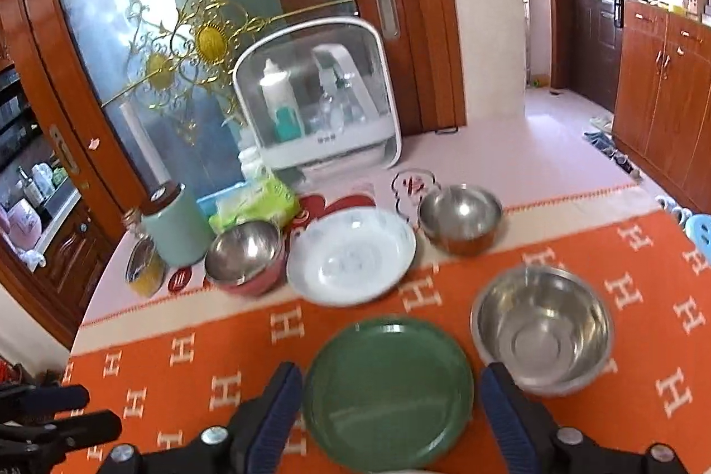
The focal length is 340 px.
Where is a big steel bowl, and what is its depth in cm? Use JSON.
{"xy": [540, 322], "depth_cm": 36.1}
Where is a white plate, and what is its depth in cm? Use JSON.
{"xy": [348, 257], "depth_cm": 47.7}
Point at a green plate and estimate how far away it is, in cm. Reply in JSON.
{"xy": [388, 393], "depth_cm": 33.8}
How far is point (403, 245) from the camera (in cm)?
45.9
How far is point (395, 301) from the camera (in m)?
0.421
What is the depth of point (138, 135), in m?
0.503
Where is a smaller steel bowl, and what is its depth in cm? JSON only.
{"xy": [460, 217], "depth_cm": 45.5}
